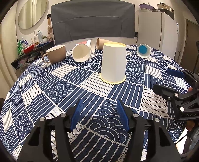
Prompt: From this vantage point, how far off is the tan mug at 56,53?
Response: ~28cm

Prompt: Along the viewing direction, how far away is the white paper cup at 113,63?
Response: ~16cm

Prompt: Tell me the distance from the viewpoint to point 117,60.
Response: ~16cm

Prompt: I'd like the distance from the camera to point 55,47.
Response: ~32cm

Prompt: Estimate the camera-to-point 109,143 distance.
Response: ~9cm

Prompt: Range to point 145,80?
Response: ~19cm

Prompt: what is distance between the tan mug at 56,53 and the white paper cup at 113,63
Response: ~26cm

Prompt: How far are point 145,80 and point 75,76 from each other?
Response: ~21cm

